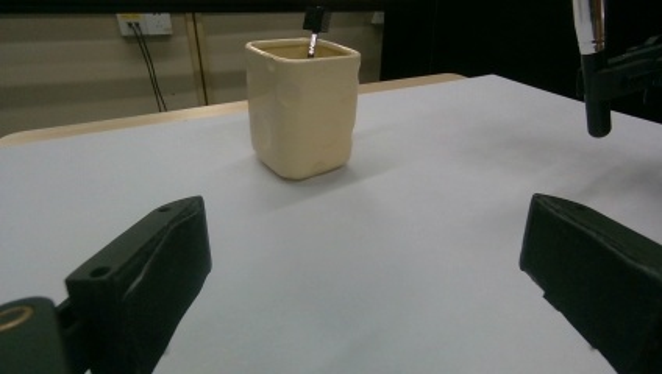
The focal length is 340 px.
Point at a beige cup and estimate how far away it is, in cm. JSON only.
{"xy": [302, 88], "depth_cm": 26.0}
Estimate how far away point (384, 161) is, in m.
0.356
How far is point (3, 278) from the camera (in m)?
0.205
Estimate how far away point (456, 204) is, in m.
0.296
